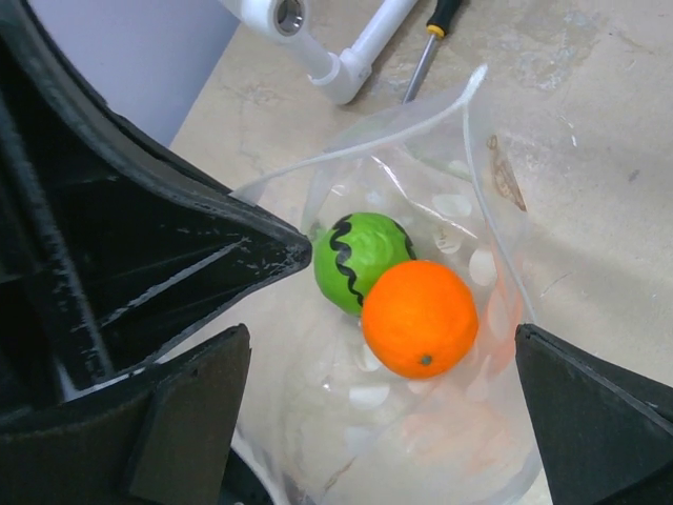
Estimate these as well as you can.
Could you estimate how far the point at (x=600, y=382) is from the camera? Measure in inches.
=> Estimated at 3.4 in.
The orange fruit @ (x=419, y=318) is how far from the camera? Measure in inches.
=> Estimated at 10.8 in.
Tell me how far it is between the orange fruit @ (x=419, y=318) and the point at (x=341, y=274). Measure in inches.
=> approx 3.0 in
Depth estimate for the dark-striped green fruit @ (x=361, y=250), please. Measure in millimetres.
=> Looks like 326 mm.
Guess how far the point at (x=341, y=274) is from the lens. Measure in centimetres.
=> It's roughly 32.9 cm from the lens.
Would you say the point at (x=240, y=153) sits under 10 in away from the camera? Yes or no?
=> no
